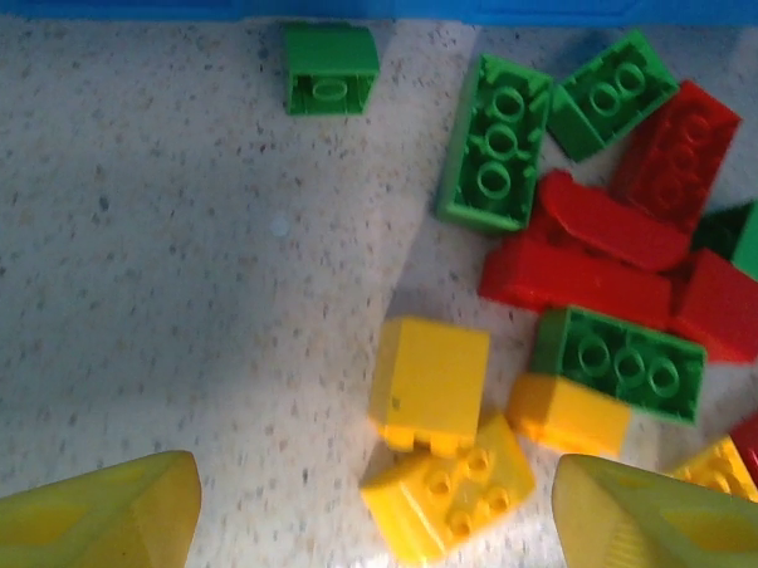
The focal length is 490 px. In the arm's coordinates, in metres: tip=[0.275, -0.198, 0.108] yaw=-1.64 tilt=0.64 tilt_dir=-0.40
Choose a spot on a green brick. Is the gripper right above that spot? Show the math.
Green brick: pixel (489, 176)
Where the gripper would land: (318, 423)
Gap right in the picture ≈ 0.063 m
Gap up in the picture ≈ 0.095 m
Picture right, in the arm's axes = (cos(yaw), sin(yaw)) = (cos(-1.64), sin(-1.64)) = (-0.069, -0.998)
Picture up, in the arm's axes = (-sin(yaw), cos(yaw)) = (0.998, -0.069)
Move = gap right × picture right + gap up × picture up = 0.063 × (-0.069, -0.998) + 0.095 × (0.998, -0.069) = (0.090, -0.069) m
Target = tip + move = (0.275, -0.198) + (0.090, -0.069) = (0.365, -0.267) m
Length of the move = √(0.090² + (-0.069)²) = 0.113 m
Lined up (within 0.02 m)? 0.113 ≥ 0.02, so no
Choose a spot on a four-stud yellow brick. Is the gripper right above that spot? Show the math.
Four-stud yellow brick: pixel (431, 363)
Where the gripper would land: (318, 423)
Gap right in the picture ≈ 0.034 m
Gap up in the picture ≈ 0.022 m
Picture right, in the arm's axes = (cos(yaw), sin(yaw)) = (cos(-1.64), sin(-1.64)) = (-0.069, -0.998)
Picture up, in the arm's axes = (-sin(yaw), cos(yaw)) = (0.998, -0.069)
Move = gap right × picture right + gap up × picture up = 0.034 × (-0.069, -0.998) + 0.022 × (0.998, -0.069) = (0.020, -0.035) m
Target = tip + move = (0.275, -0.198) + (0.020, -0.035) = (0.295, -0.233) m
Length of the move = √(0.020² + (-0.035)²) = 0.040 m
Lined up (within 0.02 m)? 0.040 ≥ 0.02, so no
